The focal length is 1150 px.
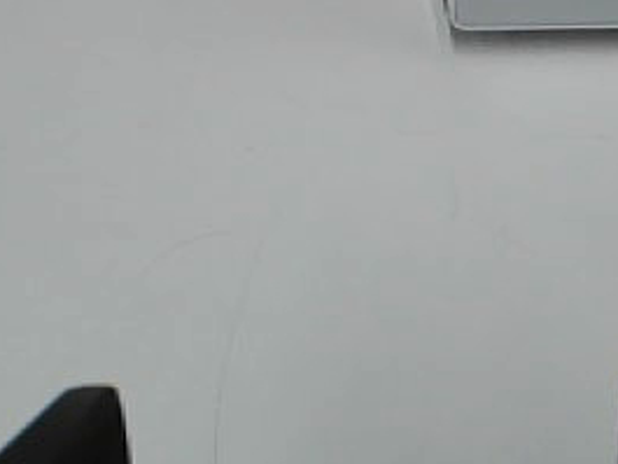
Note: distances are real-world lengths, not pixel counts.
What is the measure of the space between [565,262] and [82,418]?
0.352 m

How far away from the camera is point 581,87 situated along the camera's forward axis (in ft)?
1.651

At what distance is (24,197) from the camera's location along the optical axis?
476 mm

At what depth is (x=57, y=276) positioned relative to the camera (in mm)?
447

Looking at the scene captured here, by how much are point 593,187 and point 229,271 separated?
0.496 ft

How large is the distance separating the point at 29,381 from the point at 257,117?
15.5 centimetres

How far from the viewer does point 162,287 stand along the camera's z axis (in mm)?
440

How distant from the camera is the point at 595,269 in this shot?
437 millimetres

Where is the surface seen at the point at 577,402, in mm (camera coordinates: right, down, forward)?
(94, 59, 398)

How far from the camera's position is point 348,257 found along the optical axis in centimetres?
44.7

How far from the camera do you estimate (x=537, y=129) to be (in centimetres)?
48.7

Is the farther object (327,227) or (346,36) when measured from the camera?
(346,36)

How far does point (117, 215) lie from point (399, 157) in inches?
4.66

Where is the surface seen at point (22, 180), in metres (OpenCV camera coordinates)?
(-0.118, -0.021, 0.482)

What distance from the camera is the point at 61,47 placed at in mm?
539

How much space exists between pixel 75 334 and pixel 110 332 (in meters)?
0.013

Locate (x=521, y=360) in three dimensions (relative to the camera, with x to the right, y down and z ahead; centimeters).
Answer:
(7.6, 4.6, 41.1)

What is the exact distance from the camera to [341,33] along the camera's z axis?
0.537 m

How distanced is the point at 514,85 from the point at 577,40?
0.045 metres
